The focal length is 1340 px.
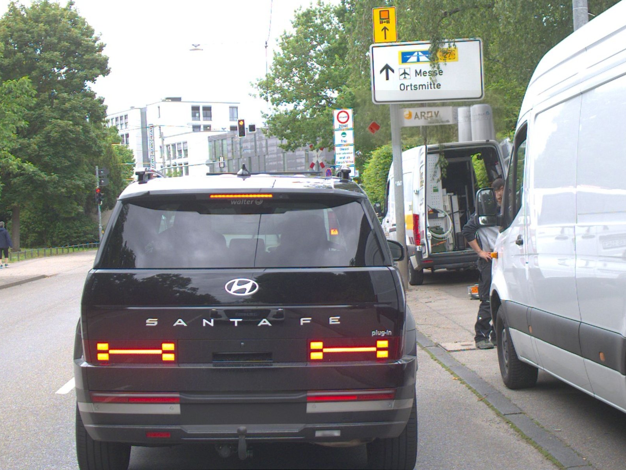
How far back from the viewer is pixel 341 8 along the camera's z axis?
217 ft

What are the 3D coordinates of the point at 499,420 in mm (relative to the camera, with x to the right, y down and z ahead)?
(1358, 1338, 9802)

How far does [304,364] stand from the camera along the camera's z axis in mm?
6616

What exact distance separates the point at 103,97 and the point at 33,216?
1496 centimetres

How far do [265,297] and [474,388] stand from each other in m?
5.26

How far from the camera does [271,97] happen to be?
64.1m

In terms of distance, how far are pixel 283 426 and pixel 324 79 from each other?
5877 centimetres

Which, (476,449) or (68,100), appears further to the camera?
(68,100)

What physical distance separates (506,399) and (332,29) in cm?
5473

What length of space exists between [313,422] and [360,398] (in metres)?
0.26

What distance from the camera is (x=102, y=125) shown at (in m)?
60.3

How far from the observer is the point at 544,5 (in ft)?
68.2

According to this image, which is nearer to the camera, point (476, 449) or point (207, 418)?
point (207, 418)

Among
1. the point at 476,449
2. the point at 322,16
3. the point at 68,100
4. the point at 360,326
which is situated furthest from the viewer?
the point at 322,16

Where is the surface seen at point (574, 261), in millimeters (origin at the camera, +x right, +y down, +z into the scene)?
(1609, 159, 8281)

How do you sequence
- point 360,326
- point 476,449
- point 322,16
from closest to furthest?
point 360,326, point 476,449, point 322,16

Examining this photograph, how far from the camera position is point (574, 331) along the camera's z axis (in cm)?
833

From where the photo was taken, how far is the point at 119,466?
7.37 meters

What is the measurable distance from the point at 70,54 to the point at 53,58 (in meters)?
0.94

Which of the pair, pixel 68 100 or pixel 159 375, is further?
pixel 68 100

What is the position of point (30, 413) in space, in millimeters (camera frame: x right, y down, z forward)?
(-2131, 1337, 10079)

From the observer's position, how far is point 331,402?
6.70m

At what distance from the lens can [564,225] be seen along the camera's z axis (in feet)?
28.0
